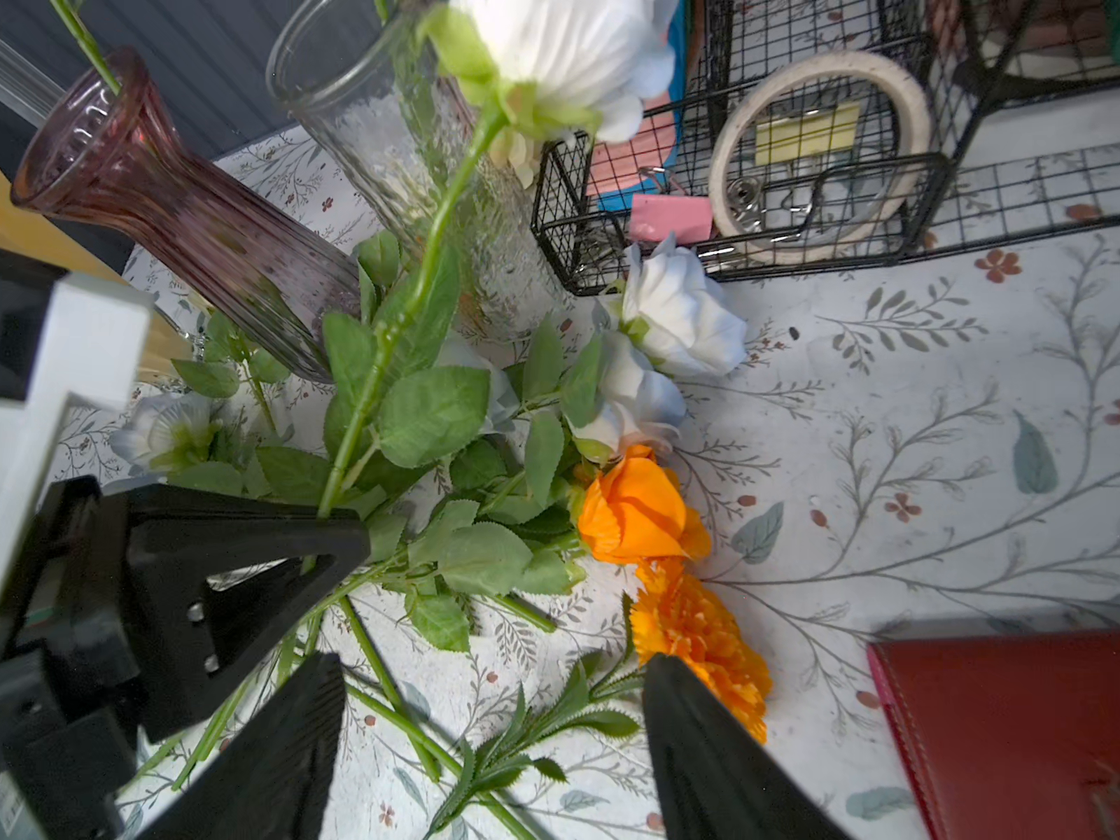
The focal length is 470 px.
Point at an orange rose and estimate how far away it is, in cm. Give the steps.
Location: (636, 520)
Edge pixels: (589, 548), (680, 494)
Size in pixels = sqrt((680 - 589)**2 + (548 - 494)**2) = 106 px
True size ~ 5.0 cm
Depth = focal length * true size / size in pixels = 470 * 5.0 / 106 = 22.2 cm
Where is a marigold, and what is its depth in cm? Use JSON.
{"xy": [682, 622], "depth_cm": 19.7}
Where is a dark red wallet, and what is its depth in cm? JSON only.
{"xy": [1042, 727], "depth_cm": 16.3}
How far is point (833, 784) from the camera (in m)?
0.20
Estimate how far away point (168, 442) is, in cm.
41.4
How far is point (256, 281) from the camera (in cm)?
32.0
